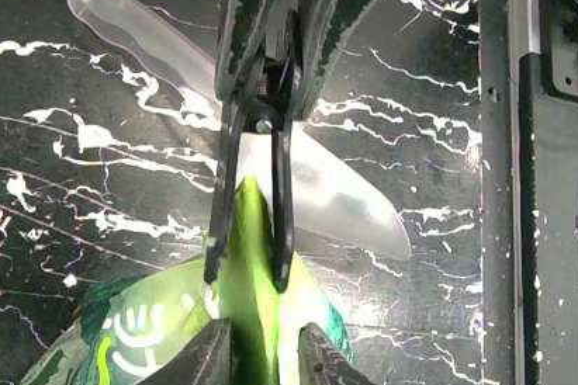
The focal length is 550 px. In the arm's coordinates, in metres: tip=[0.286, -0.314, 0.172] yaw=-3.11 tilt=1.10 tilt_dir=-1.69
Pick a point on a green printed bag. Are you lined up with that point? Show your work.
Green printed bag: at (132, 326)
Where the gripper would land if lowered vertically: (263, 336)
Gap right in the image ≈ -0.033 m
Gap up in the image ≈ 0.004 m
Image right, in the arm's axes = (cos(yaw), sin(yaw)) = (cos(-3.11), sin(-3.11)) = (-1.000, -0.032)
Image up, in the arm's axes = (-sin(yaw), cos(yaw)) = (0.032, -1.000)
Move = gap right × image right + gap up × image up = -0.033 × (-1.000, -0.032) + 0.004 × (0.032, -1.000) = (0.033, -0.003) m
Target = tip + move = (0.286, -0.314) + (0.033, -0.003) = (0.319, -0.317) m
Distance to move = √(0.033² + (-0.003)²) = 0.033 m
Lined up (within 0.02 m)? 0.033 ≥ 0.02, so no
